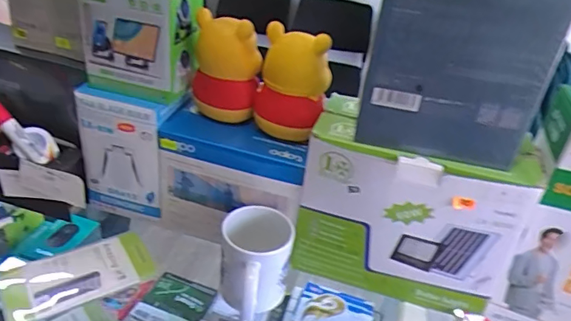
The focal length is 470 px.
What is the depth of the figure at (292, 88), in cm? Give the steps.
Edges: (303, 32), (283, 140)
Physical size ≈ 12.9 cm
Apparent size = √((303 − 283)² + (140 − 32)²) = 110 px
Depth = focal length × physical size / apparent size = 470 × 12.9 / 110 = 55.1 cm
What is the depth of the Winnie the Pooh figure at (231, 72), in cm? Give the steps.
Edges: (232, 17), (224, 122)
Physical size ≈ 12.7 cm
Apparent size = √((232 − 224)² + (122 − 17)²) = 105 px
Depth = focal length × physical size / apparent size = 470 × 12.7 / 105 = 56.8 cm
